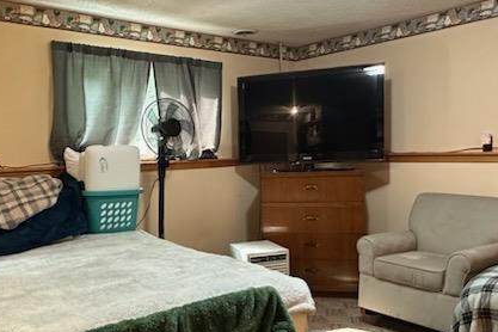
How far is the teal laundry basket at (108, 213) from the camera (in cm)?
289.3
